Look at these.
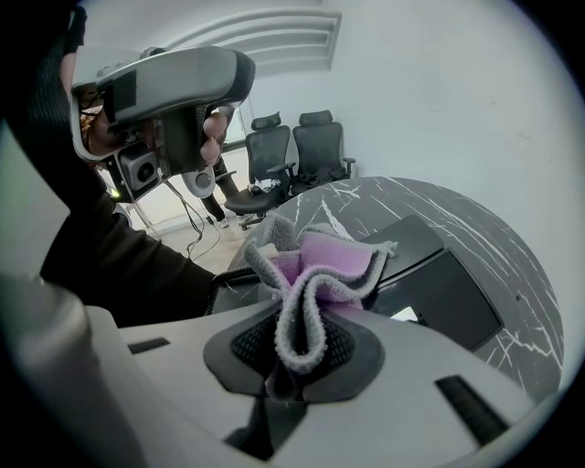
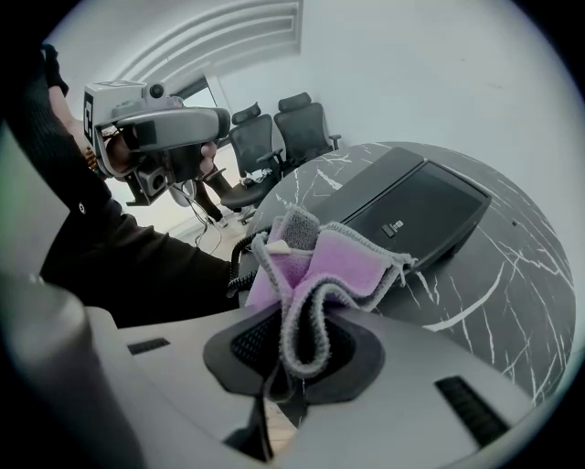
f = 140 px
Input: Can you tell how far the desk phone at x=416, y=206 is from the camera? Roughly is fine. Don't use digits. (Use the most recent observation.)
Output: nine centimetres
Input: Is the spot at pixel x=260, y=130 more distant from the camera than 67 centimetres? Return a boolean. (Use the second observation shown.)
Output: true
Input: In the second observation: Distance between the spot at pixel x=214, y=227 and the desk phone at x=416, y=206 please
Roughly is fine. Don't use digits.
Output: two hundred eighteen centimetres
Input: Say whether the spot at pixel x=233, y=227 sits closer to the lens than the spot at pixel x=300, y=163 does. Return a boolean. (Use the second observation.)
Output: false
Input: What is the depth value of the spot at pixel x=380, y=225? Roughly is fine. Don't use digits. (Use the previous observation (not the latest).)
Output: twenty-six centimetres
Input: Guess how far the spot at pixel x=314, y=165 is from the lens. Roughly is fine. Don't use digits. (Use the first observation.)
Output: one hundred thirty-six centimetres
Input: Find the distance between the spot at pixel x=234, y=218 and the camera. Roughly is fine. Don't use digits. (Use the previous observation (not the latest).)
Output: one hundred eighty-eight centimetres
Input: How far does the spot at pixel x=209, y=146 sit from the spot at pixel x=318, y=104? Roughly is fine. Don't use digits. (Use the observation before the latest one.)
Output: one hundred seventy-one centimetres
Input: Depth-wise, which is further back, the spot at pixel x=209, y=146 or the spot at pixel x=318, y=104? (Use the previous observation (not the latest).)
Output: the spot at pixel x=318, y=104
